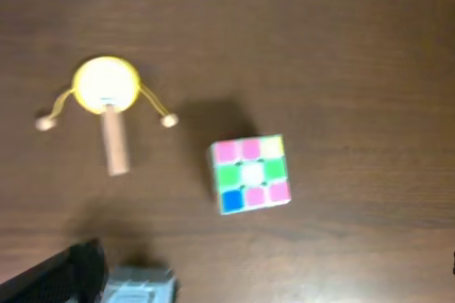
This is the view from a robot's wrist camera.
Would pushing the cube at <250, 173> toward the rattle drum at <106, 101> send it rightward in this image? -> no
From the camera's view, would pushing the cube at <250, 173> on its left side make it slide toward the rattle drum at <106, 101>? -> no
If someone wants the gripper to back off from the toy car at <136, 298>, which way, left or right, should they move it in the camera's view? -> right
